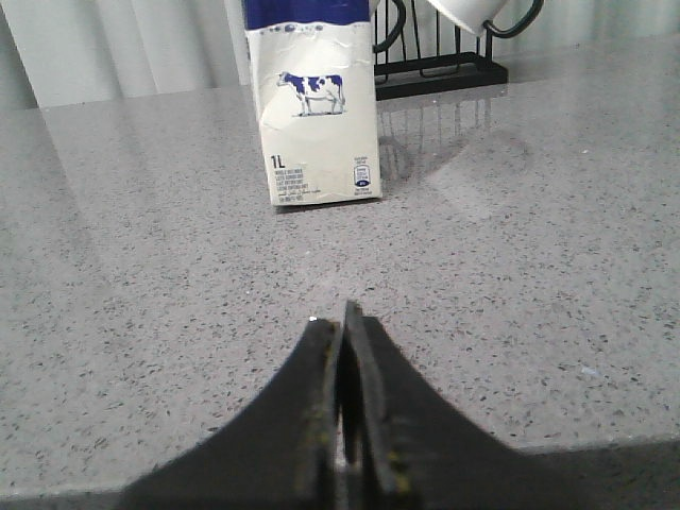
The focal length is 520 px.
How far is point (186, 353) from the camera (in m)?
0.229
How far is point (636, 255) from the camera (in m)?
0.254
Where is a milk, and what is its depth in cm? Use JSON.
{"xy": [313, 117], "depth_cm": 31.4}
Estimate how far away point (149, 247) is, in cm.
32.6
